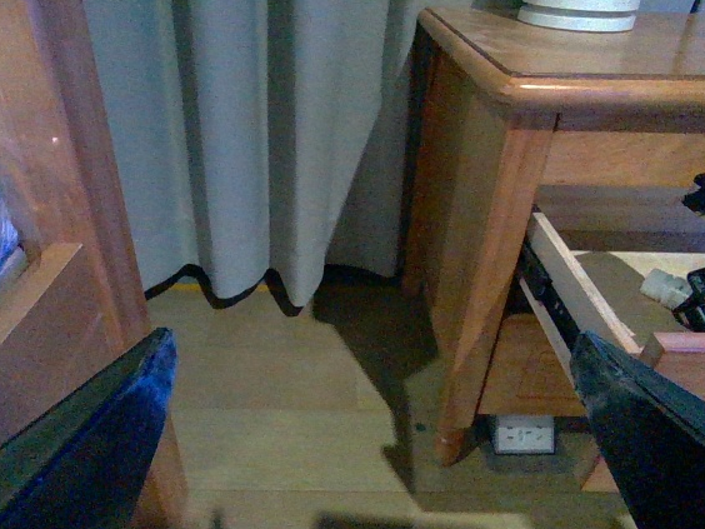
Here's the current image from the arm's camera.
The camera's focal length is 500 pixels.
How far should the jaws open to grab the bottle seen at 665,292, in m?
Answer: Approximately 0.025 meters.
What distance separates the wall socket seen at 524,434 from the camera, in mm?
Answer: Approximately 650 millimeters.
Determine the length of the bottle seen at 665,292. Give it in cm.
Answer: Approximately 3.7 centimeters.
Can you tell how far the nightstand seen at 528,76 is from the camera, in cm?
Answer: Approximately 37.4 centimeters.
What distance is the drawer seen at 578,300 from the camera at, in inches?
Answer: Approximately 13.6 inches.
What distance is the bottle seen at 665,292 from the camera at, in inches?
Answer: Approximately 15.6 inches.
